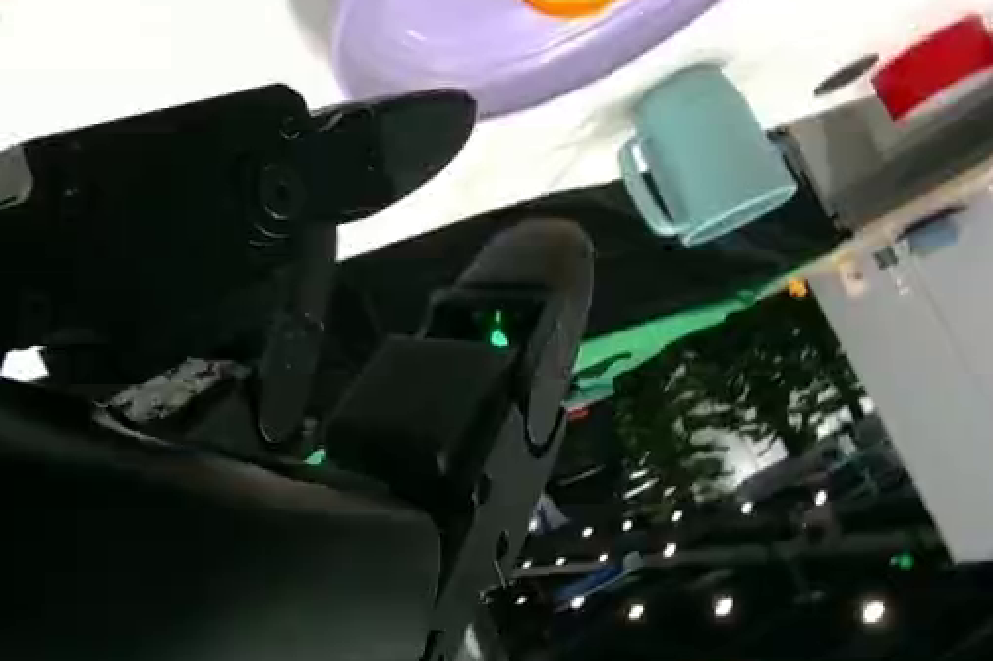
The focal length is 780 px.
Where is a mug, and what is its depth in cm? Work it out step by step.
Position in the image: (718, 174)
Edge pixels: (631, 197), (756, 122)
Size in the image = √((756 − 631)² + (197 − 122)²) = 146 px
True size ≈ 9.1 cm
Distance = focal length × true size / size in the image = 780 × 9.1 / 146 = 48.6 cm
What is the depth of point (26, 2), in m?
0.213
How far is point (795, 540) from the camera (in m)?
4.987
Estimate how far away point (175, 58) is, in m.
0.261
